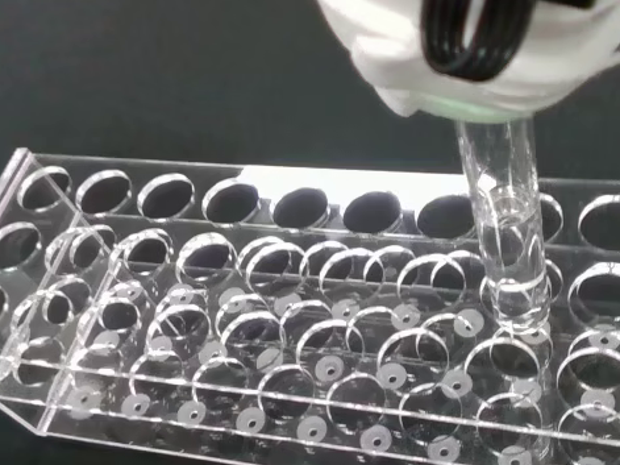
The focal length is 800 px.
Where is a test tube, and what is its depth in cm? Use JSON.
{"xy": [496, 150], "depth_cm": 16.6}
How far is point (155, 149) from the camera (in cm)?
37.9
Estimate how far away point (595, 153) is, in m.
0.327
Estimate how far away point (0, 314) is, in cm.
25.6
